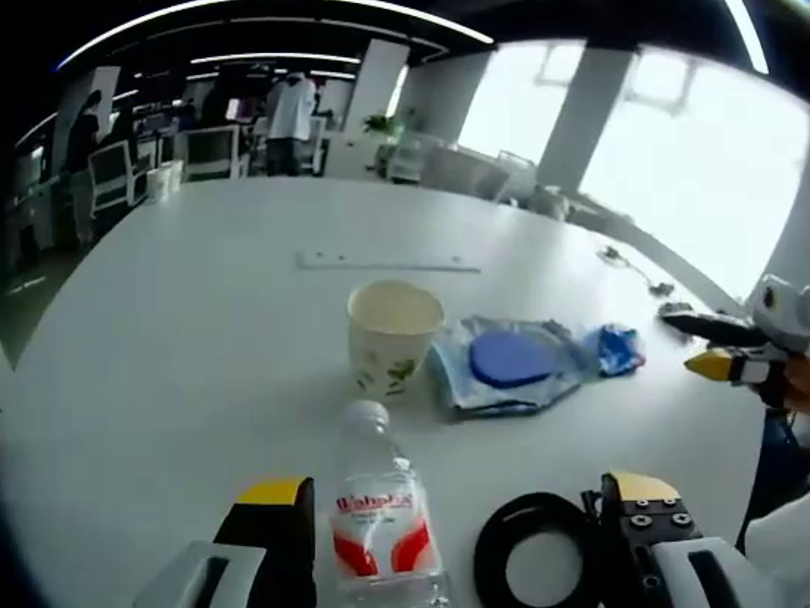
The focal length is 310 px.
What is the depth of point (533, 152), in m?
2.819
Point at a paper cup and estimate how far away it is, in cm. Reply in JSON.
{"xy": [391, 337], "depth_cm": 19.6}
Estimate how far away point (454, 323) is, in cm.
34.7
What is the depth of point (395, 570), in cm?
10.8
